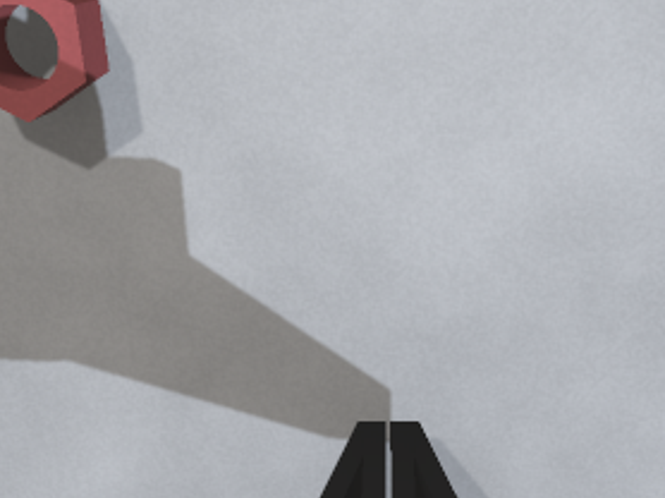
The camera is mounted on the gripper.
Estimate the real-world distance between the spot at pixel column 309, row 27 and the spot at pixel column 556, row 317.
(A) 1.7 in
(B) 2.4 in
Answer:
B
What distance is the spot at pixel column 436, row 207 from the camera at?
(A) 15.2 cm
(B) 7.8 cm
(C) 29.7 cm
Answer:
A
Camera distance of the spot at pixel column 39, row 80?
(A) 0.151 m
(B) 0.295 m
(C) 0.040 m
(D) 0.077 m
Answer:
A
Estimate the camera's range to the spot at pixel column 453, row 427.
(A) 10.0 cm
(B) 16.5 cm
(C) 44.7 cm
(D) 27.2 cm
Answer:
B
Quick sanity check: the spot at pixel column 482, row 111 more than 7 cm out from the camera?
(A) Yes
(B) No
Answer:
A
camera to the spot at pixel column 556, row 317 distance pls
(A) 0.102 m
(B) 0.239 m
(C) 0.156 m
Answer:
C
